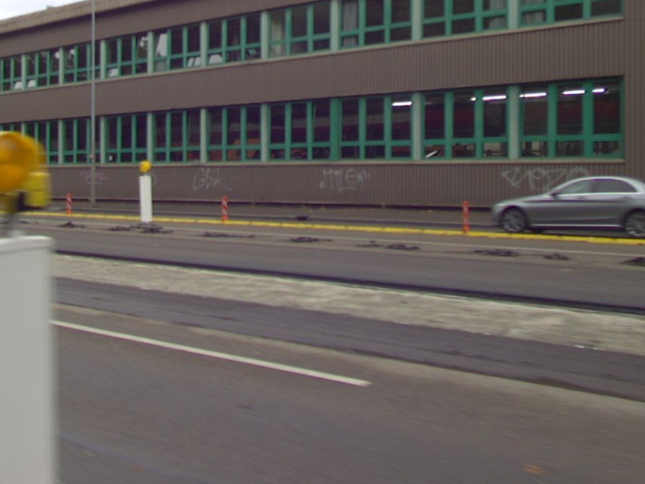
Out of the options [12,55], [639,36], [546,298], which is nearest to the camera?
[546,298]

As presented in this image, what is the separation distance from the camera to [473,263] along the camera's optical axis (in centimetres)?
1159

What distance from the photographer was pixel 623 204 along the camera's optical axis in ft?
61.7

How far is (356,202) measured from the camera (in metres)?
30.8

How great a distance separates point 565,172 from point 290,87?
11542 mm

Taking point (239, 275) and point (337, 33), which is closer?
point (239, 275)

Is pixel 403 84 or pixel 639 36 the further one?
pixel 403 84

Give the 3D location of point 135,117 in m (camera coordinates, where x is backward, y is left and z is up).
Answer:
(-37.82, 9.30, 5.99)

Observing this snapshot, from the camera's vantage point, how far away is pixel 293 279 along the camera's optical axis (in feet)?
35.6

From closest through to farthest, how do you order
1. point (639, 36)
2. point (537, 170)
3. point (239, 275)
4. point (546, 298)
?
point (546, 298) < point (239, 275) < point (639, 36) < point (537, 170)

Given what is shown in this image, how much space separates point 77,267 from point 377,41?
26695mm

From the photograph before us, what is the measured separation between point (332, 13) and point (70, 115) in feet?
56.2

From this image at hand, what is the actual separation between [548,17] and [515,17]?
109 centimetres

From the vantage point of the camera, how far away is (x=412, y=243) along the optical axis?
50.4 feet

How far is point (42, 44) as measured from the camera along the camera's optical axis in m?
41.7

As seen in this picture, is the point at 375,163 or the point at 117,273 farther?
the point at 375,163

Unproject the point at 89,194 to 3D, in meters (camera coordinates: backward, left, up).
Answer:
(-39.95, 12.24, 2.35)

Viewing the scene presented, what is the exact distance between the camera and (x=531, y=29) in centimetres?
2662

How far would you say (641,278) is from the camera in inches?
402

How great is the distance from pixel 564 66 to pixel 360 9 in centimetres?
825

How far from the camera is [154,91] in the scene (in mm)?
36792

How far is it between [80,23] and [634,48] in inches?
1076

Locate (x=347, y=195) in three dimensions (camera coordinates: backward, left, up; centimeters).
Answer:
(-3097, -91, 180)
